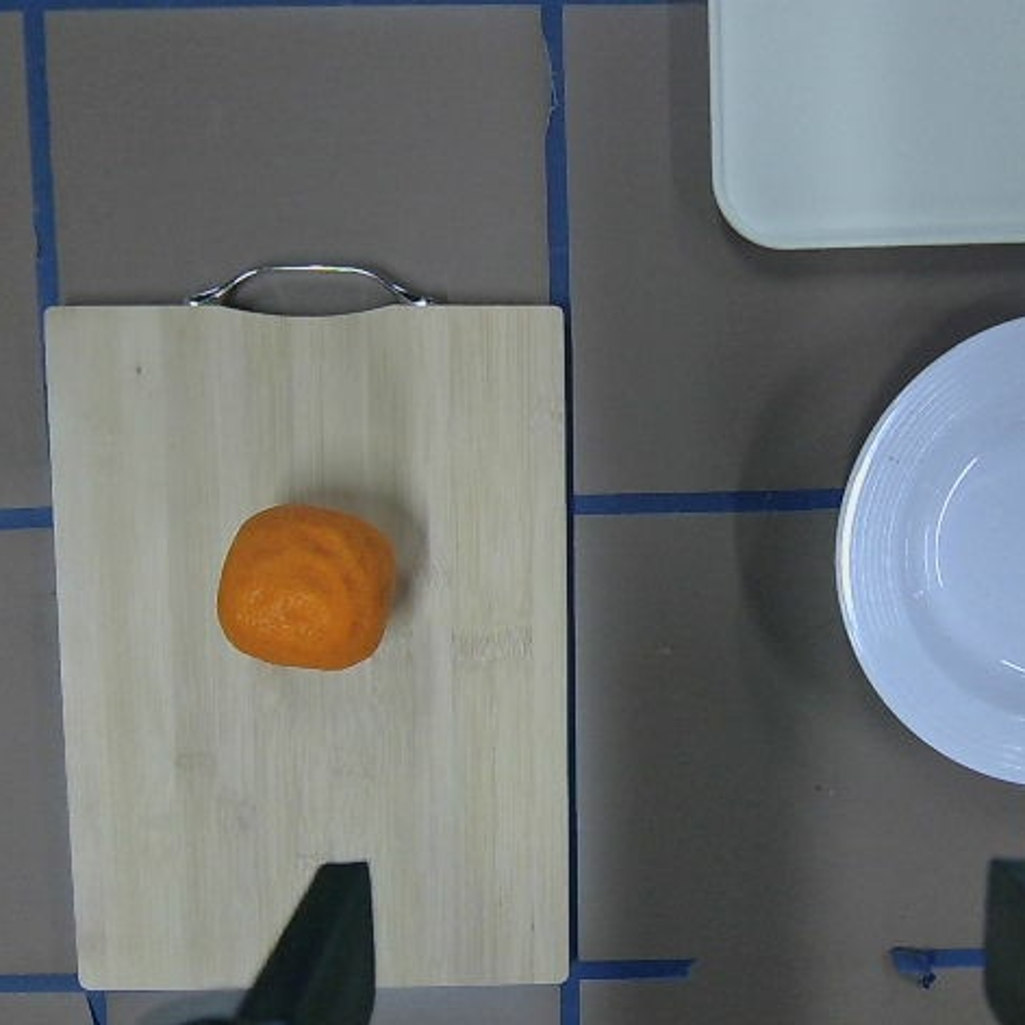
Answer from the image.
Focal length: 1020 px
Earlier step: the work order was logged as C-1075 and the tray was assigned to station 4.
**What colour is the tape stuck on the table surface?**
The tape is blue.

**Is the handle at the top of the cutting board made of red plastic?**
No, it's shiny metal.

**In the real world, how wide is the orange at column 307, row 587? Reply in plain English.**
Probably around 0.074 m.

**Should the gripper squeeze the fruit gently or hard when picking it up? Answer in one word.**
Gently

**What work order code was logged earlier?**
The work order was logged as C-1075.

